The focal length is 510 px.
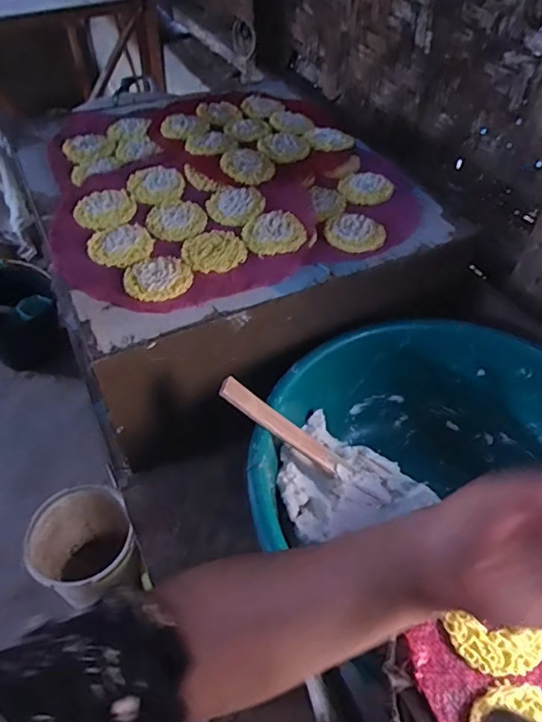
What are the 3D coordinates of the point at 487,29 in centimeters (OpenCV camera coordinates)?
(32.6, -49.9, 76.4)

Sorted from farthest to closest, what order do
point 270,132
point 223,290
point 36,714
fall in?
point 270,132 > point 223,290 > point 36,714

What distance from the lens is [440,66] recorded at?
0.881m

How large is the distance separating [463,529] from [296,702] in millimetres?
384

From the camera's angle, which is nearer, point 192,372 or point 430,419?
point 192,372

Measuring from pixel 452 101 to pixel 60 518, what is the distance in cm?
121.5

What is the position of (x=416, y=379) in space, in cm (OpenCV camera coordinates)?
(20.7, 2.6, 72.3)

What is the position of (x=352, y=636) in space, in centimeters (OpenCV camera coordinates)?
(4.7, 15.8, 29.1)

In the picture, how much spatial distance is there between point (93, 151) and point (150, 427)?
42.5 centimetres

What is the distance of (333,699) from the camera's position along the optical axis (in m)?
0.490

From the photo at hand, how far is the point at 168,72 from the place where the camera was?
175.6 cm

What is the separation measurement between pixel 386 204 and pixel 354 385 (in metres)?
0.259

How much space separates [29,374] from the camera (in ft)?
5.680

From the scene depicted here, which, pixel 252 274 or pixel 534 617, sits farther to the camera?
pixel 252 274

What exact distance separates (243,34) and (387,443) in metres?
1.053

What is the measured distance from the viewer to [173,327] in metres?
0.550

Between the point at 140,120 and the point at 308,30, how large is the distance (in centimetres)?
57.2

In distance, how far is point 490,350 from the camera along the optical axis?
66.5cm

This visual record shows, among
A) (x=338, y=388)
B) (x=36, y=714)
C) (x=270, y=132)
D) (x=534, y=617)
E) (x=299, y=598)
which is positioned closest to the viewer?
(x=36, y=714)

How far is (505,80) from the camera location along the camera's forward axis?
77.6 cm

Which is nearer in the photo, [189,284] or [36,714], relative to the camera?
[36,714]

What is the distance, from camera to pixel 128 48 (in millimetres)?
1638

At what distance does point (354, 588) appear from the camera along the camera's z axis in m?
0.290
